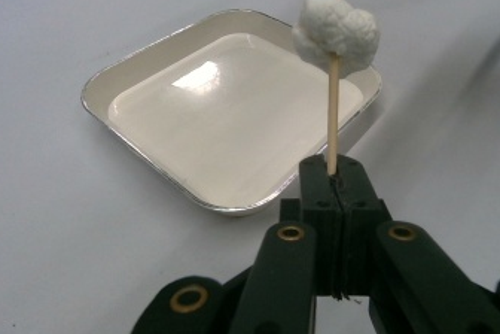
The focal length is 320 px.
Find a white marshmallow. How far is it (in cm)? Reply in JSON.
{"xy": [335, 29], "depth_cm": 10.1}
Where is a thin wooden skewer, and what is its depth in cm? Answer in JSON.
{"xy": [332, 57], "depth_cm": 11.4}
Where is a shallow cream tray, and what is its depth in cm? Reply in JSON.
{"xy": [210, 100], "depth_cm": 21.9}
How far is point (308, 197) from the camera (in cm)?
8.5
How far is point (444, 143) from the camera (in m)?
0.205
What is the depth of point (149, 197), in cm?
17.3
